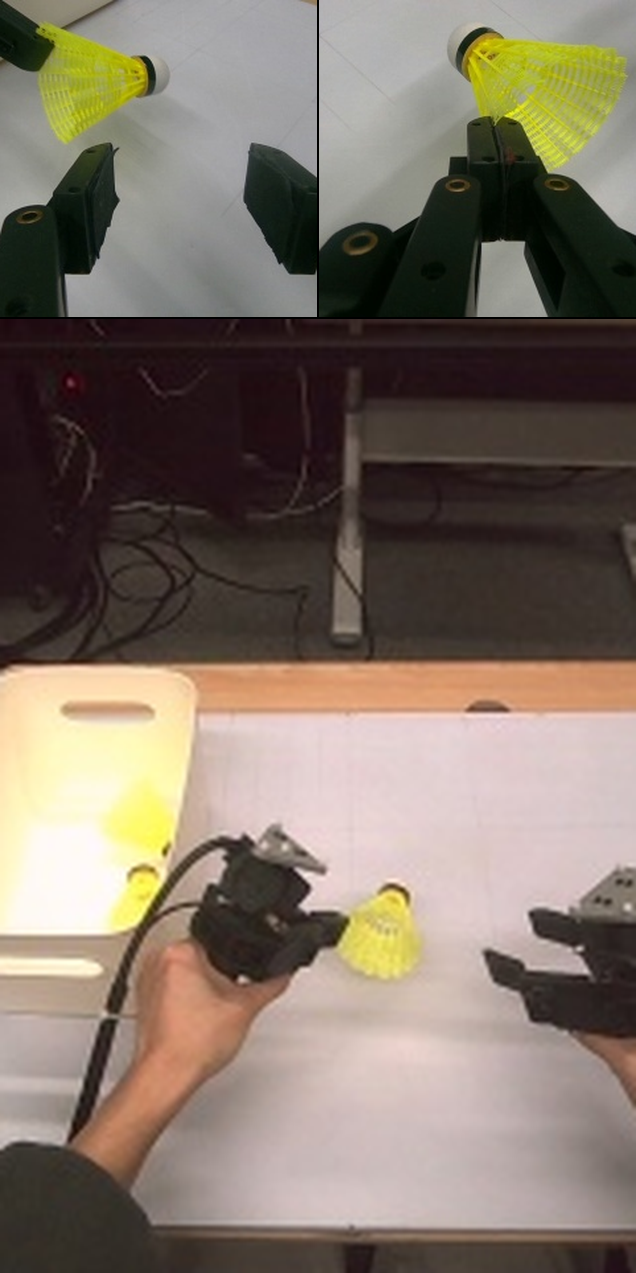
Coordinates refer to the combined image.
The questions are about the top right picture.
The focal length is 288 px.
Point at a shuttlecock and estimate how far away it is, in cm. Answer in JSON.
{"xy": [546, 86], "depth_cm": 12.0}
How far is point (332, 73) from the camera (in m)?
0.186
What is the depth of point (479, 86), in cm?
12.3
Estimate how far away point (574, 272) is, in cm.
5.1
